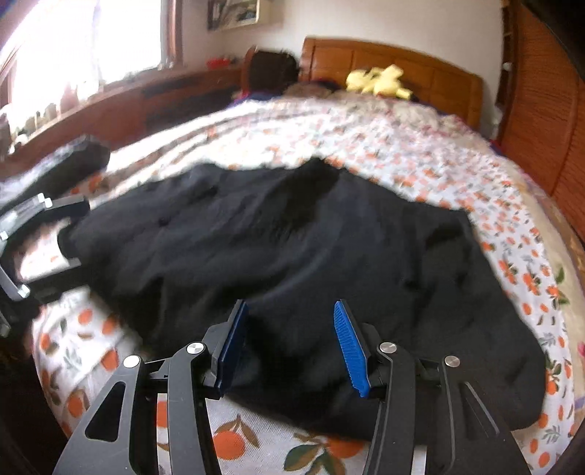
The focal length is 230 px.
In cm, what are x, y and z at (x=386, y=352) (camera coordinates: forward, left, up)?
(7.1, -3.4, -3.8)

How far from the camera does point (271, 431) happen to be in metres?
0.106

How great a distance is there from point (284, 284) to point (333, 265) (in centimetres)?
4.0

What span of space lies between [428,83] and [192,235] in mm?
1902

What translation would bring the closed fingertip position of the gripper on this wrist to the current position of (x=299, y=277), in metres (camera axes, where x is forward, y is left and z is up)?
(0.022, -0.003, 0.017)

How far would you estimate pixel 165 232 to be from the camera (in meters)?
0.172

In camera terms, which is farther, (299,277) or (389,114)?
(389,114)

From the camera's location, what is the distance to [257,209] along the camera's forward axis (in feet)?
0.661

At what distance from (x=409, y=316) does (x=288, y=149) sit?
435 mm

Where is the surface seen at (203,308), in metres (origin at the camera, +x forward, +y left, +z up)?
(0.132, 0.057, -0.038)

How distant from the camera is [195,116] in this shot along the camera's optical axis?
50.09 inches

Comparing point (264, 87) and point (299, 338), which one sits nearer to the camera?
point (299, 338)

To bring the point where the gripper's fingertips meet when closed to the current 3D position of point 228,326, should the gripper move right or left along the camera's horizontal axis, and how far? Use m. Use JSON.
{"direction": "left", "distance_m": 0.030}

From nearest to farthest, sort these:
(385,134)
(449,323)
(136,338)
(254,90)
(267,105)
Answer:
(449,323), (136,338), (385,134), (267,105), (254,90)

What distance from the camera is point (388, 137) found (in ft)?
1.981

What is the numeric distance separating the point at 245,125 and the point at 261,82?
85.4 centimetres

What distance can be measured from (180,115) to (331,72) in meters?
1.189

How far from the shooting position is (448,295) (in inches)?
5.49

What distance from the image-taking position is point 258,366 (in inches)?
4.55

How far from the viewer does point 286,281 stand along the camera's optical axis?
0.495ft

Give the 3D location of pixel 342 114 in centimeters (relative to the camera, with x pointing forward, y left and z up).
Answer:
(81.7, -20.9, 57.0)

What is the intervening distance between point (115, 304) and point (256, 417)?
5.35 inches

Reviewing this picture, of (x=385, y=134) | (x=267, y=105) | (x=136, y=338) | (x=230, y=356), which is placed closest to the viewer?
(x=230, y=356)

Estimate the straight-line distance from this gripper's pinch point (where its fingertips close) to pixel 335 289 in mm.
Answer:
33

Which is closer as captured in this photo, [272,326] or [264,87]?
[272,326]

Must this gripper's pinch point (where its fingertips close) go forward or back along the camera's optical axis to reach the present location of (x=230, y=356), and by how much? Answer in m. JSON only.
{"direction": "back", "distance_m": 0.049}

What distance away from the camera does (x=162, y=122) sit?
107.4 centimetres
